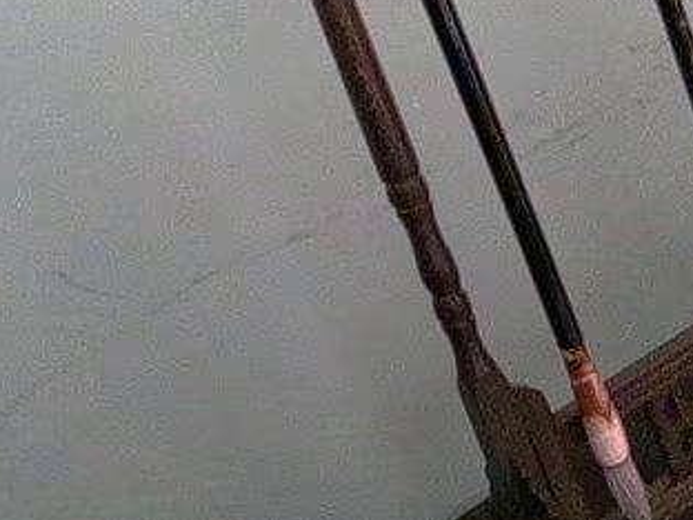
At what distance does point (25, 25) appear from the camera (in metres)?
0.361

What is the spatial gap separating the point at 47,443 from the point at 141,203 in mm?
113

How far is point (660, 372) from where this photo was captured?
275 mm

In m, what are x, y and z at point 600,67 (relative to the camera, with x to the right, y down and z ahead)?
(0.132, -0.100, 0.443)

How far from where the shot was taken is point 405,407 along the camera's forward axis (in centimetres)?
44.1

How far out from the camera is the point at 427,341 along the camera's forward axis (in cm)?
43.9

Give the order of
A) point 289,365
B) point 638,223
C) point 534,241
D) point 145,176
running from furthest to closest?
point 638,223 > point 289,365 > point 145,176 > point 534,241

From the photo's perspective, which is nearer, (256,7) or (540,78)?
(256,7)

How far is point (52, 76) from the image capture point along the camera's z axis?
36.8cm

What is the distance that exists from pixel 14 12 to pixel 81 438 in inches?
7.29

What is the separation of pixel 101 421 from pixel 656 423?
0.792ft

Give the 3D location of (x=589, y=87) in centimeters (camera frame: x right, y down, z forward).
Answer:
(12.6, -8.9, 44.3)

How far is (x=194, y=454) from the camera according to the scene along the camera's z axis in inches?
16.26

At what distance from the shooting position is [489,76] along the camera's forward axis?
426 mm

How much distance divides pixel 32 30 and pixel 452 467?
0.945ft

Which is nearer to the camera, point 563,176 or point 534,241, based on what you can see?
point 534,241

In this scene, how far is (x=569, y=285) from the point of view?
1.502 ft

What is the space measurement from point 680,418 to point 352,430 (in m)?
0.189

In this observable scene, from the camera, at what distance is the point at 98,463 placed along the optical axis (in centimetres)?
40.1

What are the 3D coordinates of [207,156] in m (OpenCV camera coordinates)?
(-0.062, -0.046, 0.393)

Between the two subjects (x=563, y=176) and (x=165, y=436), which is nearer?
(x=165, y=436)

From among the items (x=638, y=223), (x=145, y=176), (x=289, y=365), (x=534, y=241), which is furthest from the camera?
(x=638, y=223)

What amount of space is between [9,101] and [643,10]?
12.26 inches
